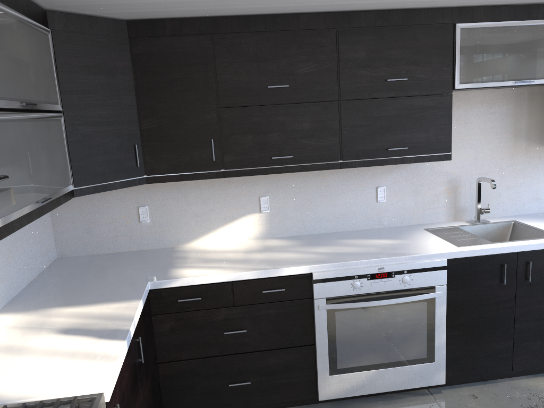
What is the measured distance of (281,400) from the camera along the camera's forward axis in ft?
9.08

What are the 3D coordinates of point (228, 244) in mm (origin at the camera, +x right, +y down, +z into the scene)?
(-296, 221, 3178)

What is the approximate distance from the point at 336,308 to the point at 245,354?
58cm

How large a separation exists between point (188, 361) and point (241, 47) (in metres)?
1.80

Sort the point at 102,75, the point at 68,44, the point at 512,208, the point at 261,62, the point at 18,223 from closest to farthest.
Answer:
the point at 18,223, the point at 68,44, the point at 102,75, the point at 261,62, the point at 512,208

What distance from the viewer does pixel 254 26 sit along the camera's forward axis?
2.67 m

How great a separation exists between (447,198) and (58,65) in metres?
2.61

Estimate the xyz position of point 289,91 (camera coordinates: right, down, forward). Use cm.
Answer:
(10, -70, 276)

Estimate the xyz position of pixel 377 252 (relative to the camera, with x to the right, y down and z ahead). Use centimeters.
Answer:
(62, 24, 278)

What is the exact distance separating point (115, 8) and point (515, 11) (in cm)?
231

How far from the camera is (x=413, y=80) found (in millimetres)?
2841

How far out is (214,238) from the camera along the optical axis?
3215 millimetres

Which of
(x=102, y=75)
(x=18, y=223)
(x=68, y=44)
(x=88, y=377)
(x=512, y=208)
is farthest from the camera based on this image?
(x=512, y=208)

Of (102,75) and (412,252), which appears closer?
(102,75)

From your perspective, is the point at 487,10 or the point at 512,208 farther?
the point at 512,208

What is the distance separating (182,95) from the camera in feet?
8.82

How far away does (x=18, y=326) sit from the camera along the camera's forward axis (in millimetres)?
2054

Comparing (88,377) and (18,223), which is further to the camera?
(18,223)

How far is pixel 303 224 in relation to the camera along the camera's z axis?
328 centimetres

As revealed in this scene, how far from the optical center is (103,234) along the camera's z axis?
3115 mm

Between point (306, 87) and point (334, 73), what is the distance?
19 cm

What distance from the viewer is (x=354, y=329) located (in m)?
2.71

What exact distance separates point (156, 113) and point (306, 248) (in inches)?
47.5
